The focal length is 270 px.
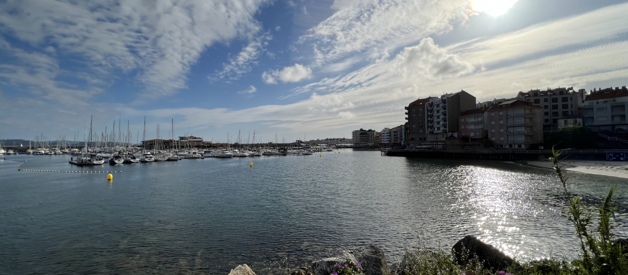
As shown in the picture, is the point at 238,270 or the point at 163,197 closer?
the point at 238,270

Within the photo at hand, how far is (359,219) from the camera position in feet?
59.5

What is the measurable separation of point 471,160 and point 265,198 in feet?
190

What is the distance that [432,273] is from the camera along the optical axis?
246 inches

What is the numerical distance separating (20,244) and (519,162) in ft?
236

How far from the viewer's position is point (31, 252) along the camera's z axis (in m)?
13.4

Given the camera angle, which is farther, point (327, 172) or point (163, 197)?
point (327, 172)

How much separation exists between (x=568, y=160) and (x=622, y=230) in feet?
155

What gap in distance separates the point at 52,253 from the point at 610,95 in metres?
92.0

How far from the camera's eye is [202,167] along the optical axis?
59844 millimetres

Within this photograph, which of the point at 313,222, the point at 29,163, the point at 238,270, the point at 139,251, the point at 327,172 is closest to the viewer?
the point at 238,270

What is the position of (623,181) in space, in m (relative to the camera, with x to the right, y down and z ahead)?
(35.38, 5.02, 30.64)

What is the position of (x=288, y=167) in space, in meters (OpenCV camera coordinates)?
(-5.79, 6.78, 59.88)

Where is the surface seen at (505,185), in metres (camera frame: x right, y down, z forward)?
(21.51, 5.40, 30.06)

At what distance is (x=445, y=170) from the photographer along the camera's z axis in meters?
46.3

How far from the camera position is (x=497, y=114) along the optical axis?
66.8 metres

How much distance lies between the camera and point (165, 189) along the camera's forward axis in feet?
103

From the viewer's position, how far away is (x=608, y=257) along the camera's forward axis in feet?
14.2

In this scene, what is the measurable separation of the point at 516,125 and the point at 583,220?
7321cm

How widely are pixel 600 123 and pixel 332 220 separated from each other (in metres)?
76.1

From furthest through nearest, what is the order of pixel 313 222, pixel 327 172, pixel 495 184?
pixel 327 172 → pixel 495 184 → pixel 313 222

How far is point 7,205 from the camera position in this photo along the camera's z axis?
77.6 feet
